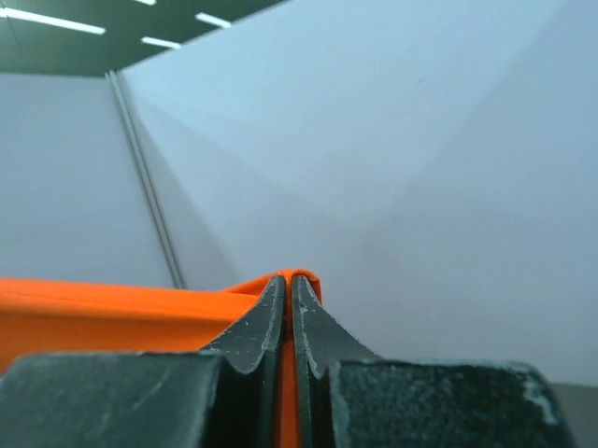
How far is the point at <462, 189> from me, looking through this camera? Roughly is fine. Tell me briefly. It's about 77 cm away.
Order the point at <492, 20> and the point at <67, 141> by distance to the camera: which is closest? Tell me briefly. Closer: the point at <492, 20>
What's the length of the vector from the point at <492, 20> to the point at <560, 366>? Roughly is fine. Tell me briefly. It's about 74 cm.
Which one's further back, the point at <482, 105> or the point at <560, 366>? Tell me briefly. That would be the point at <560, 366>.
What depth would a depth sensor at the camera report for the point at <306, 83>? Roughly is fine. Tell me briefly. It's about 82 cm away.
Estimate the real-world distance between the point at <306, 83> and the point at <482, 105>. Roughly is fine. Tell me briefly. Approximately 37 cm.
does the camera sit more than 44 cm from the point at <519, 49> yes
